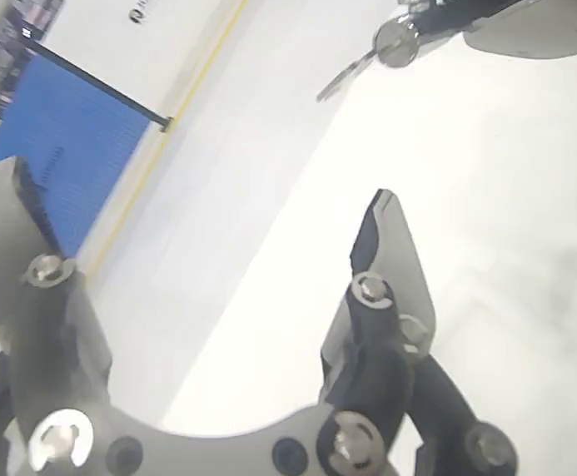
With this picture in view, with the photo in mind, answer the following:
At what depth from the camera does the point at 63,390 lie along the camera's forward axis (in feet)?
0.226

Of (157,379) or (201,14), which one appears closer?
(157,379)

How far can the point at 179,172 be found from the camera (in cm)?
252.5

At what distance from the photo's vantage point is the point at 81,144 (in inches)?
106.35

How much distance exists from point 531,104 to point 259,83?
1949 mm

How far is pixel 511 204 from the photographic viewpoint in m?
0.427

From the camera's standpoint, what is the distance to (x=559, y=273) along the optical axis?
15.02 inches

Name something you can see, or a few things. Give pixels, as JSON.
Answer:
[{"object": "key", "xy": [349, 75]}]

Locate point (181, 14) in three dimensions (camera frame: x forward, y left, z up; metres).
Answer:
(2.743, 0.779, 1.683)

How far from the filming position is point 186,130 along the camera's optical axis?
2720mm

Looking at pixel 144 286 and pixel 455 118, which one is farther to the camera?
pixel 144 286

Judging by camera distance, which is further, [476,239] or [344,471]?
[476,239]

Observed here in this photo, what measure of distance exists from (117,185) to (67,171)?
0.393 meters

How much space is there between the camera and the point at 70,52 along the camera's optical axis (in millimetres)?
2454

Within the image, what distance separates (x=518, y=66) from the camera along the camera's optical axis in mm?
471

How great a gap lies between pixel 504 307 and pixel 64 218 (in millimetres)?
3066

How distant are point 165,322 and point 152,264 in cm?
45.6

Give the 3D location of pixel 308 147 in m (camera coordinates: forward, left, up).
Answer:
(1.694, -0.086, 0.379)
